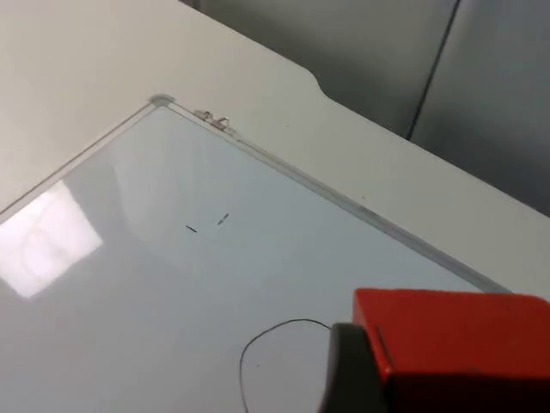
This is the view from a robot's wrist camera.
distant one of the red cube near (455, 331), the spot at pixel (96, 203) ... the spot at pixel (96, 203)
the circle near (252, 352) camera distance ... 46 centimetres
more distant: the spot at pixel (263, 206) or the spot at pixel (331, 49) ... the spot at pixel (331, 49)
spatial distance the red cube near (455, 331) to the circle near (252, 352) ... 37 centimetres
line length the spot at pixel (263, 206) to the spot at pixel (87, 289) ... 19 centimetres
distance from camera to the spot at pixel (329, 43) ... 73 centimetres
the spot at pixel (427, 82) depth beyond the spot at pixel (87, 289) ... 18 centimetres
estimated 3D distance, the spot at pixel (427, 82) to the spot at pixel (331, 49) ... 15 centimetres
